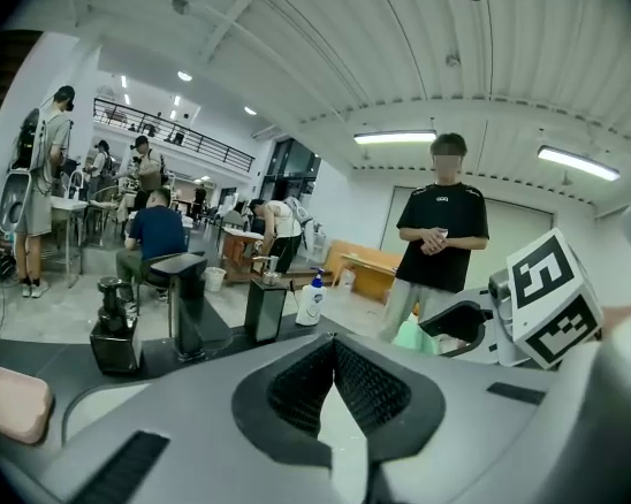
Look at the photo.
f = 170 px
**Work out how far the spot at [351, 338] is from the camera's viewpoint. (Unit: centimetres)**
9.1 cm or so.

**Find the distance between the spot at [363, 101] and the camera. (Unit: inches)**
Close to 70.6 in.

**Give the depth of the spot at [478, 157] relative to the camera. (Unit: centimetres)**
About 188.4 cm.

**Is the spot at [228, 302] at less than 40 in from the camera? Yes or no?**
No.

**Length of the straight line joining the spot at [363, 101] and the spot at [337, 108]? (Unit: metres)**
I get 0.427 m.

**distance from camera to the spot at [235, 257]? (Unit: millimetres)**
2323 mm or so.

